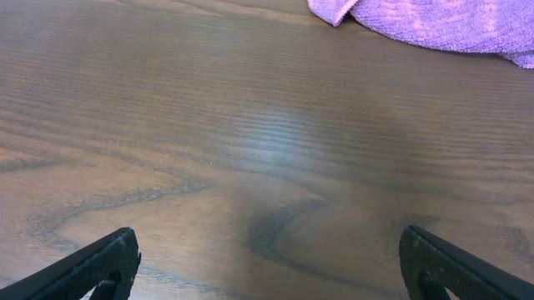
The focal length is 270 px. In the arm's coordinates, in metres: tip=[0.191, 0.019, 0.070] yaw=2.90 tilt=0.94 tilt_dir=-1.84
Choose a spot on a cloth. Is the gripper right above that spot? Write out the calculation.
Cloth: pixel (470, 26)
Going straight down, the gripper lands at: (260, 270)
Gap right in the picture ≈ 0.190 m
Gap up in the picture ≈ 0.204 m
Picture right, in the arm's axes = (cos(yaw), sin(yaw)) = (cos(2.90), sin(2.90)) = (-0.971, 0.239)
Picture up, in the arm's axes = (-sin(yaw), cos(yaw)) = (-0.239, -0.971)
Move = gap right × picture right + gap up × picture up = 0.190 × (-0.971, 0.239) + 0.204 × (-0.239, -0.971) = (-0.233, -0.153) m
Target = tip + move = (0.191, 0.019) + (-0.233, -0.153) = (-0.042, -0.134) m
Length of the move = √((-0.233)² + (-0.153)²) = 0.279 m
Lined up (within 0.02 m)? 0.279 ≥ 0.02, so no
